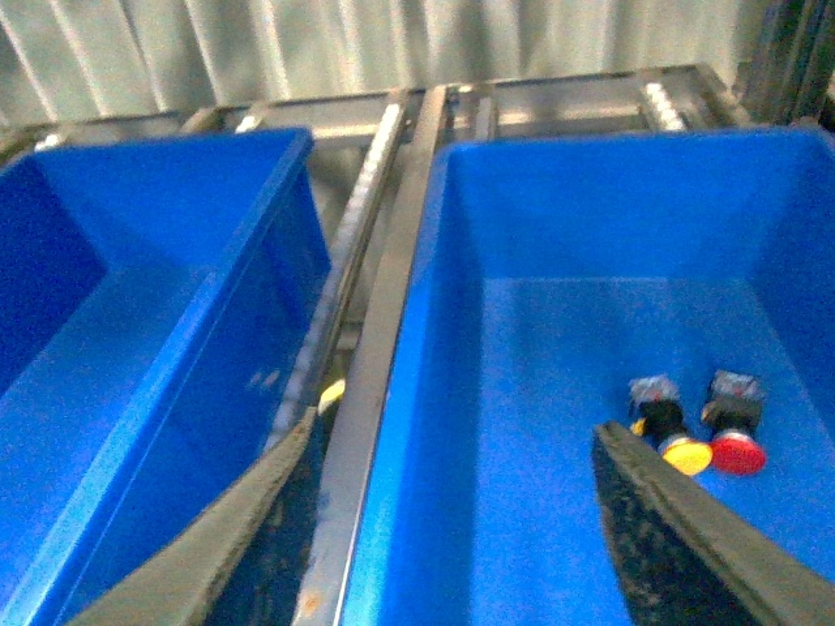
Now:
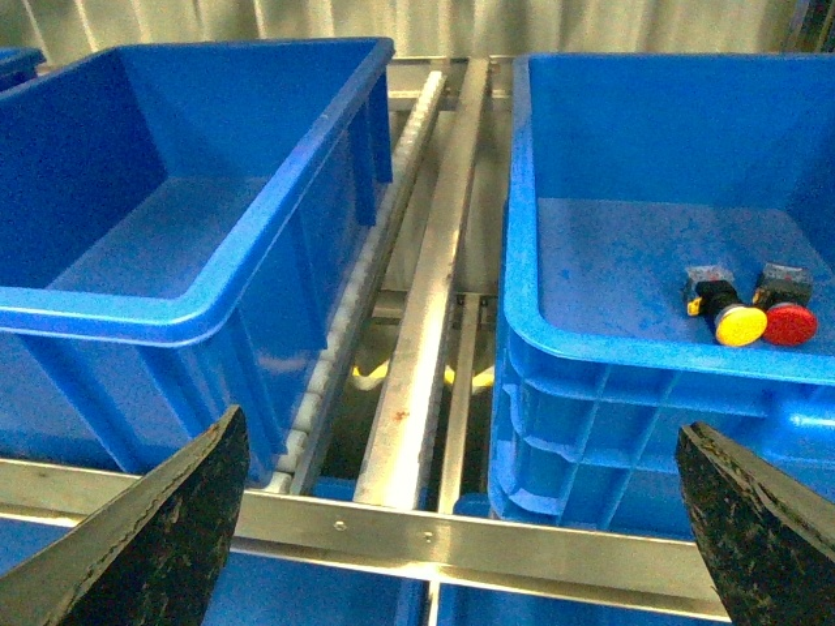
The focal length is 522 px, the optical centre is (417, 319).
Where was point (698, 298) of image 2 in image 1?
[642, 419]
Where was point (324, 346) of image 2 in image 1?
hidden
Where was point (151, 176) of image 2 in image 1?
[86, 276]
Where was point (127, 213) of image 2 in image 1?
[64, 321]
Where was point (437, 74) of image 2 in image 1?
[394, 109]
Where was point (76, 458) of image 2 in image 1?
out of view
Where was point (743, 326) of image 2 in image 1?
[683, 463]
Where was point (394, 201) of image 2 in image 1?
[335, 290]
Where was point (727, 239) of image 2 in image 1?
[683, 324]
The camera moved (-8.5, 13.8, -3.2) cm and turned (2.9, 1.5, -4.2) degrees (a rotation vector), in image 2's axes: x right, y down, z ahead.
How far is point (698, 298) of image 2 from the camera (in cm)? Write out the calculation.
Same point in image 1: (642, 419)
Lens distortion: small
Without the rotation = (642, 419) rotated by (-2.9, -1.5, 4.2) degrees = (620, 461)
Parallax in y = 461 - 298 = 163 px
Pixels from centre = 461 - 319 = 142 px
Depth = (focal length * move down - pixels from centre * move ahead) / parallax = (522 * 13.8 - 142 * (-3.2)) / 163 = (7203.6 - (-454.4)) / 163 = 7658 / 163 = 47.0 cm
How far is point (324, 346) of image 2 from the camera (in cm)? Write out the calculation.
Same point in image 1: hidden, so can't triangulate
Depth ~ 44.6 cm
